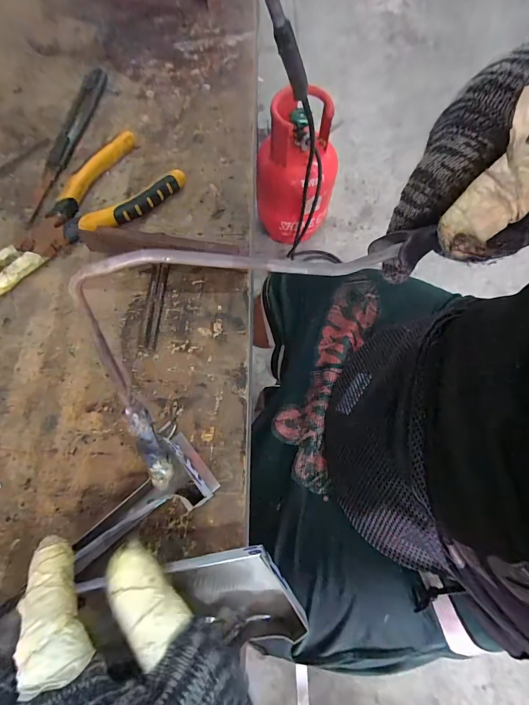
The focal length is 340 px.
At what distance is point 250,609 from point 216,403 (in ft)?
0.420

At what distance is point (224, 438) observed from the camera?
0.242m

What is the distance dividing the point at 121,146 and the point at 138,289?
0.480 feet

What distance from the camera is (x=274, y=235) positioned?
114.6 centimetres

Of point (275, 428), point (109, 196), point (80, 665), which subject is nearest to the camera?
point (80, 665)

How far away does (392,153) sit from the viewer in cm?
135.2

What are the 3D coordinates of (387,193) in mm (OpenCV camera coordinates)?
(459, -597, 1286)

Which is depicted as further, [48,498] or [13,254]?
[13,254]

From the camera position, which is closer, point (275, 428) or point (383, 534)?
point (383, 534)

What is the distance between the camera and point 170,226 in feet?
0.976

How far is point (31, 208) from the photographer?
300mm

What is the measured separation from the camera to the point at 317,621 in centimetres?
32.4

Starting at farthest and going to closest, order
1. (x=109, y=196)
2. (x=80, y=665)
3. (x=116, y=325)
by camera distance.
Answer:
1. (x=109, y=196)
2. (x=116, y=325)
3. (x=80, y=665)

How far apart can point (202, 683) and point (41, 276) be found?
0.292m

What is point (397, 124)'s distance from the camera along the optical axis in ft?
4.622

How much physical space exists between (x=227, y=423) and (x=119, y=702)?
0.471ft

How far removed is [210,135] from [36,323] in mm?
234

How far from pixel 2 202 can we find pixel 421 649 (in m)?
0.564

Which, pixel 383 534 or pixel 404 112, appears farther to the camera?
pixel 404 112

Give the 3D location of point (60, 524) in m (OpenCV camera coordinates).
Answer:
(-0.134, 0.113, 0.225)

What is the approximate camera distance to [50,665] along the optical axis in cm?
13.9

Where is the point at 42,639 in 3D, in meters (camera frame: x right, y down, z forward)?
(-0.093, 0.120, 0.143)

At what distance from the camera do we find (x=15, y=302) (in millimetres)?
277
